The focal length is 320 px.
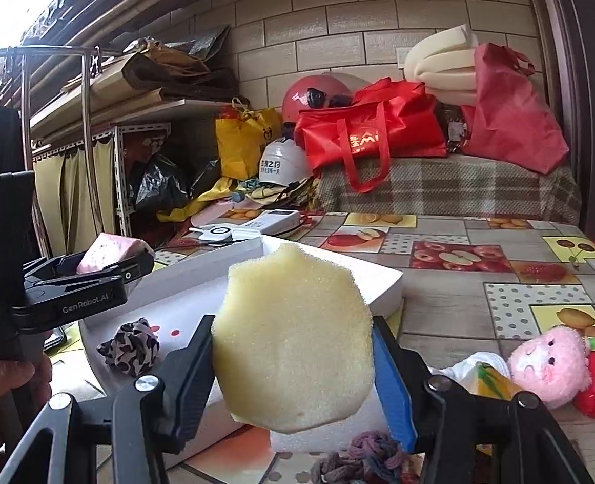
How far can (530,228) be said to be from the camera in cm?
52.3

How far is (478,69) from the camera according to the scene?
0.61 m

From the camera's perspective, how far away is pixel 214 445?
18.2 cm

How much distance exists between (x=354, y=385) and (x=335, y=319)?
0.02 meters

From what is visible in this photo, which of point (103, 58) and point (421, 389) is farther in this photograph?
point (103, 58)

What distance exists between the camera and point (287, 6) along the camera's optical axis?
103.8cm

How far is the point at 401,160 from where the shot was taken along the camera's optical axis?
30.02 inches

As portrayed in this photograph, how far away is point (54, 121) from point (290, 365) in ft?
4.80

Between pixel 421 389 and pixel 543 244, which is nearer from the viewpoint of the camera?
pixel 421 389

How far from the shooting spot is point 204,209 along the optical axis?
1134 mm

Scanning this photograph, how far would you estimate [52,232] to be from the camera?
1.35m

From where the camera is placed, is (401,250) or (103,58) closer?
(401,250)

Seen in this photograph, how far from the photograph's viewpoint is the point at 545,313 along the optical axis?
27.5 centimetres

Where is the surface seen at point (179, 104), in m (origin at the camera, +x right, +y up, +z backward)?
(-0.367, 0.425, -0.870)

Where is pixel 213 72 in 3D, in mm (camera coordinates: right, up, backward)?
(-330, 674, -1097)

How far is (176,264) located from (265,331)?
34.0 cm

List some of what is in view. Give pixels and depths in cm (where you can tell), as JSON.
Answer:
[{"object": "yellow sponge", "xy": [291, 339], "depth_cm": 10.3}, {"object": "tissue pack", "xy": [111, 252], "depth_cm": 24.1}, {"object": "knotted rope", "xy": [358, 483]}, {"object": "tray", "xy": [375, 283]}, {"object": "pink plush doll", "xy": [563, 370]}]

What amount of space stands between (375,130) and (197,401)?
78.0cm
